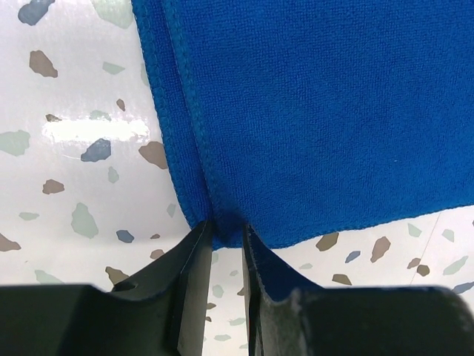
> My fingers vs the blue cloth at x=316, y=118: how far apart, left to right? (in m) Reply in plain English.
0.045 m right, roughly.
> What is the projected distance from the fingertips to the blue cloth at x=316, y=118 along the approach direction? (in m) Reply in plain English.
0.034 m along the approach axis.
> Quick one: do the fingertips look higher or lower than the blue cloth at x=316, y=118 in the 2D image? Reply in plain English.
The fingertips are lower in the 2D image.
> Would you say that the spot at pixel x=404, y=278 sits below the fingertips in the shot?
Yes.
